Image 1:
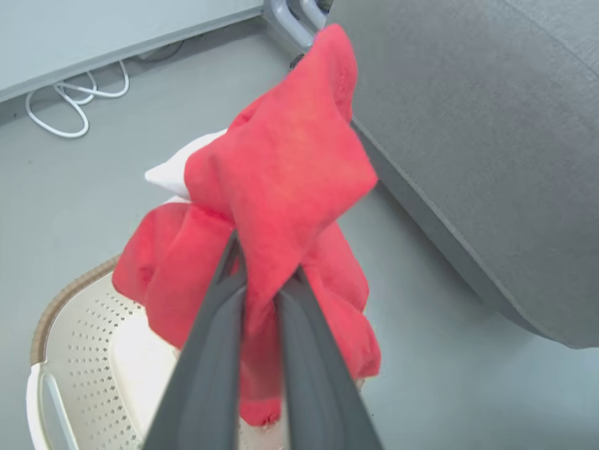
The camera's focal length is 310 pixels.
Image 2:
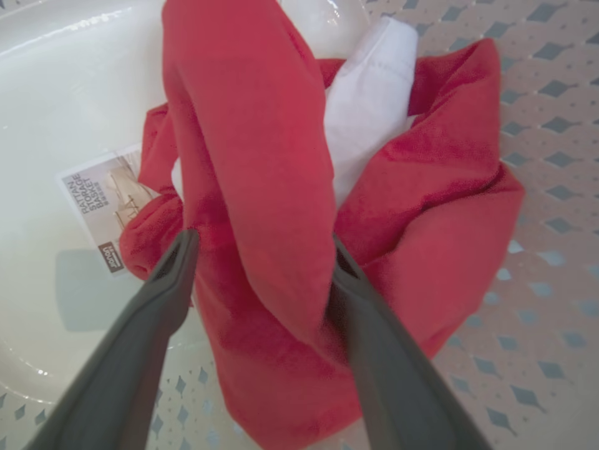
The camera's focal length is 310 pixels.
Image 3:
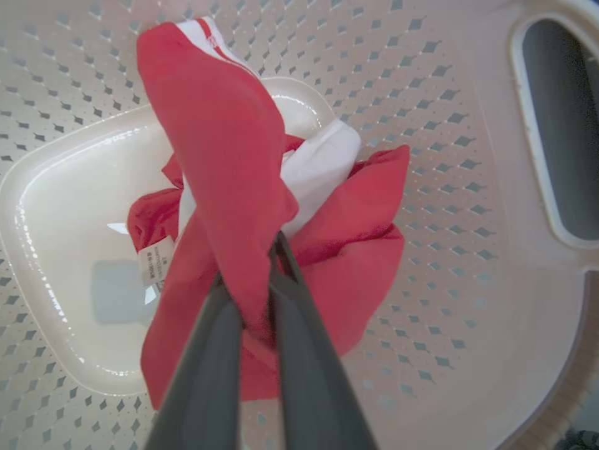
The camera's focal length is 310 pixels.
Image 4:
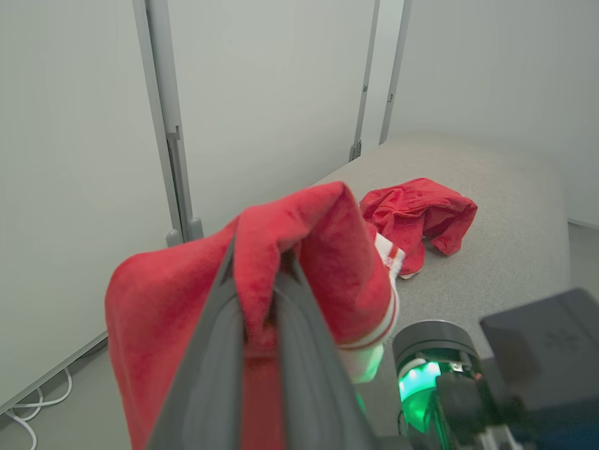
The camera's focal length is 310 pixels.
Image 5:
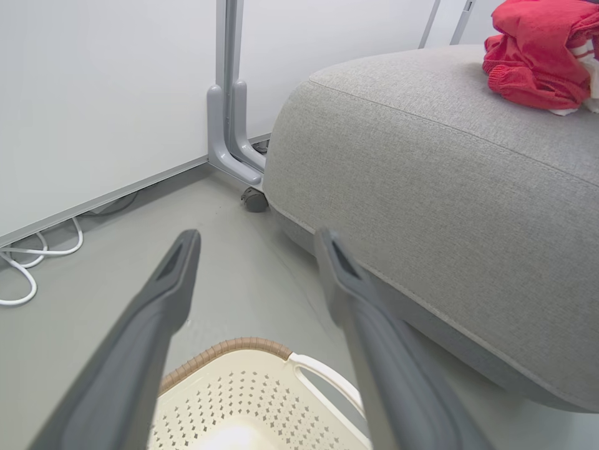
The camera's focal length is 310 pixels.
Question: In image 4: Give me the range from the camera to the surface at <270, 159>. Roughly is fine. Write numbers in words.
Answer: Forty-one inches.

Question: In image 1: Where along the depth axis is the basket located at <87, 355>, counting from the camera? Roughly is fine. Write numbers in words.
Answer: Twelve inches.

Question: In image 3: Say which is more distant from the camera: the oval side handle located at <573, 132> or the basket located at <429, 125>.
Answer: The basket.

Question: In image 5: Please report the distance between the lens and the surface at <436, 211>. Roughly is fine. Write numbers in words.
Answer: Fourteen inches.

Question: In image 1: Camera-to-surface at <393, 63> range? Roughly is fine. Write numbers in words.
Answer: Fifteen inches.

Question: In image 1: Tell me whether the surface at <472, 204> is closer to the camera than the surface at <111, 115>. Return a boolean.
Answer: True

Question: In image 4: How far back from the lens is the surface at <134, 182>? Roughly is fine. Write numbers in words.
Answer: Twenty-five inches.

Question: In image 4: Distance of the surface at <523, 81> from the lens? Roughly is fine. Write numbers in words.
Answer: Forty-four inches.

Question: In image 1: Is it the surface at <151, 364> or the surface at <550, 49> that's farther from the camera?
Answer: The surface at <151, 364>.

